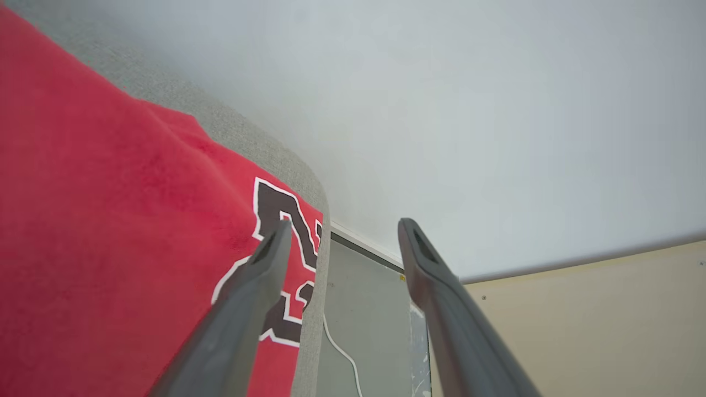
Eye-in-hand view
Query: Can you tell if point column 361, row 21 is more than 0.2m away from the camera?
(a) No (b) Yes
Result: (b)
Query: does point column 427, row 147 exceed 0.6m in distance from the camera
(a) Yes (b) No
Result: (b)
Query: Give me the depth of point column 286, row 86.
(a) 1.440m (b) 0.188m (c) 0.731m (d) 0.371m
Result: (d)
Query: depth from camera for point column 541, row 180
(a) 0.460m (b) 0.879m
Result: (a)
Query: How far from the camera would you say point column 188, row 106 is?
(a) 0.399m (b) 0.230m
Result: (b)
